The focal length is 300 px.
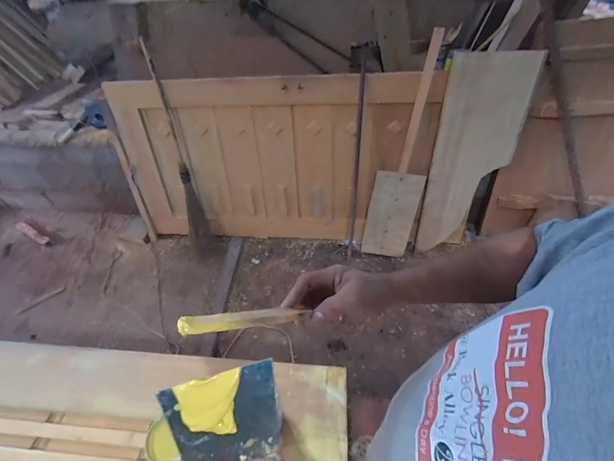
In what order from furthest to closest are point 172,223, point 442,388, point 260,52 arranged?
point 172,223
point 260,52
point 442,388

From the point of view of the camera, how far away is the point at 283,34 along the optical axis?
1.534m

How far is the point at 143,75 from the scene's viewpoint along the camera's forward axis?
168.6cm

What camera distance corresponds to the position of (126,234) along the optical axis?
2.200 meters

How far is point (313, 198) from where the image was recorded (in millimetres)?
1878

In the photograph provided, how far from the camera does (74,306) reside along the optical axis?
183.2 cm

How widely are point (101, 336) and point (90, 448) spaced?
142.1 centimetres

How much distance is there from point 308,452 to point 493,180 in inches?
66.07

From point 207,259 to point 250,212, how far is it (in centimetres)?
48.2

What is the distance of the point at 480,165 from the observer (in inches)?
63.71

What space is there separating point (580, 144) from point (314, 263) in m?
1.572

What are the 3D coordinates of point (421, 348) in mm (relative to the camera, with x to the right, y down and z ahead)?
(602, 621, 1588)

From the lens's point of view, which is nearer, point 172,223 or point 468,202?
point 468,202

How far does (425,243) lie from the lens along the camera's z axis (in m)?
1.908

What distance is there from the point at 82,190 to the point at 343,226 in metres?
1.806

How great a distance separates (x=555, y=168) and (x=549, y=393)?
72.34 inches

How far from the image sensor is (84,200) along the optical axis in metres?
2.155

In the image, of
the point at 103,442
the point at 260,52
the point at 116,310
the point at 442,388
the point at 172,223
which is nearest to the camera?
the point at 442,388

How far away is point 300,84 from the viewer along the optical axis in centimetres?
152.5

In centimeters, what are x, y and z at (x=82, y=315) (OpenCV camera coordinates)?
(-133.6, 50.5, 180.2)

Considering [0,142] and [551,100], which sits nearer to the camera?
[551,100]

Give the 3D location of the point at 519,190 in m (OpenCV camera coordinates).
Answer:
(1.202, -0.227, 1.709)

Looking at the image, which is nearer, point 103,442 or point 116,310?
point 103,442
